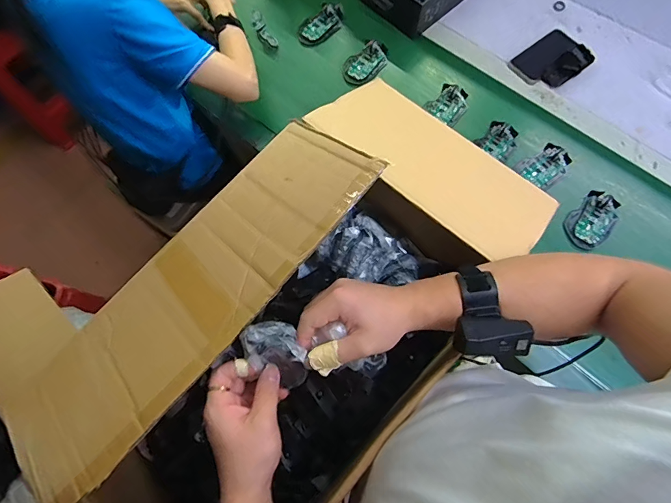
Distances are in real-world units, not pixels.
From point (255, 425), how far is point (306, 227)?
0.677 feet

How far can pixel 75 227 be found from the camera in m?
1.609

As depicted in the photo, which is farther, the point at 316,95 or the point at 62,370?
the point at 316,95

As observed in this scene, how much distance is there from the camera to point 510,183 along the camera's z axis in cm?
53.9

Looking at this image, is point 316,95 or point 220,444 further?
point 316,95

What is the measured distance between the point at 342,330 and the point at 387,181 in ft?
0.686

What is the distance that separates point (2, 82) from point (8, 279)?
106.0 centimetres

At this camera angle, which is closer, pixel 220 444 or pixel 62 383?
pixel 220 444

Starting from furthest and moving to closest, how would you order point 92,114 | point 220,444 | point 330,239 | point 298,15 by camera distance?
point 298,15 > point 92,114 > point 330,239 > point 220,444

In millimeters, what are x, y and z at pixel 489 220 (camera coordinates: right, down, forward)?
(196, -39, 496)

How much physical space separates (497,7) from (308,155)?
2.406 feet

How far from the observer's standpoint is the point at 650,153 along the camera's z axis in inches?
29.20

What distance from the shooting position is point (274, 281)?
41.0cm

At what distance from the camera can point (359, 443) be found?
54.7 cm

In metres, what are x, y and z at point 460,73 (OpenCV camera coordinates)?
(0.268, -0.383, 0.834)

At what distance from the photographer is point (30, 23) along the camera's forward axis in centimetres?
65.1

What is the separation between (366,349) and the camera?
380mm

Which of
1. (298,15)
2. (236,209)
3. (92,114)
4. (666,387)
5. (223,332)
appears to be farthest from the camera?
(298,15)

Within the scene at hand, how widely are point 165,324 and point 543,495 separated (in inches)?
14.77

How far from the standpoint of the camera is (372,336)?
383 millimetres

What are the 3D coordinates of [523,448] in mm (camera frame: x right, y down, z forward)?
(135, 142, 279)

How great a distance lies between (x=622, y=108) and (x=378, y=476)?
82.8 cm

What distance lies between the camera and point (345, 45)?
87.3 centimetres
